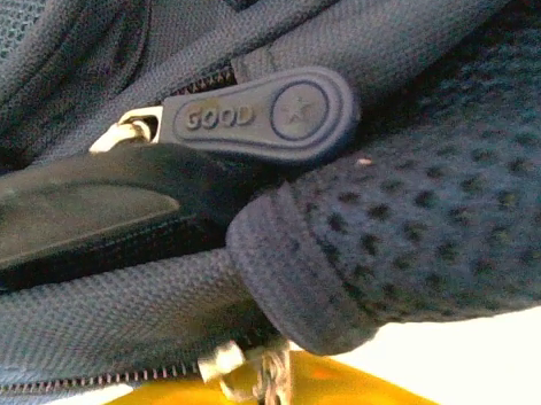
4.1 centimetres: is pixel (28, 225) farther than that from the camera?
Yes
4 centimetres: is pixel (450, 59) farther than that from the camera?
Yes
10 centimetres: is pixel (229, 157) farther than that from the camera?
No
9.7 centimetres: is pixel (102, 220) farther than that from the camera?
No
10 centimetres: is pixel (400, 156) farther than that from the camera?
No
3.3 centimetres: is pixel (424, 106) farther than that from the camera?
Yes
